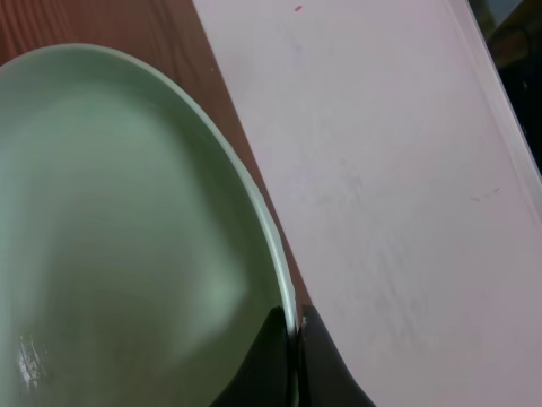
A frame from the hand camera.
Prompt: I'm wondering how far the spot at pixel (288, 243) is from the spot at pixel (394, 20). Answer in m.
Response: about 0.373 m

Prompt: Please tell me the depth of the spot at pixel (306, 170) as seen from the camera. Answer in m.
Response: about 0.590 m

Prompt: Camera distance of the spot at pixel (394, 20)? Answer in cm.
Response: about 49.6 cm

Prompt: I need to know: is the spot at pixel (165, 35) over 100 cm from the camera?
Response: no

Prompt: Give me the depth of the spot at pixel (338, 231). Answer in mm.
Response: about 579 mm

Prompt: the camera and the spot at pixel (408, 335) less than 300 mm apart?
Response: no

